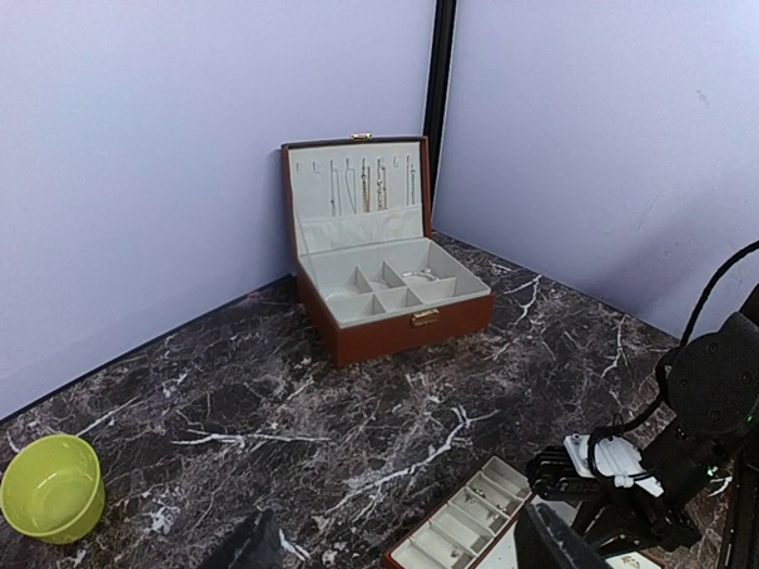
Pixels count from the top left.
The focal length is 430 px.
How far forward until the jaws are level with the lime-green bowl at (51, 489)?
About 13.9 cm.
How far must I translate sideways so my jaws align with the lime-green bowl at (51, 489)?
Maybe 33.8 cm left.
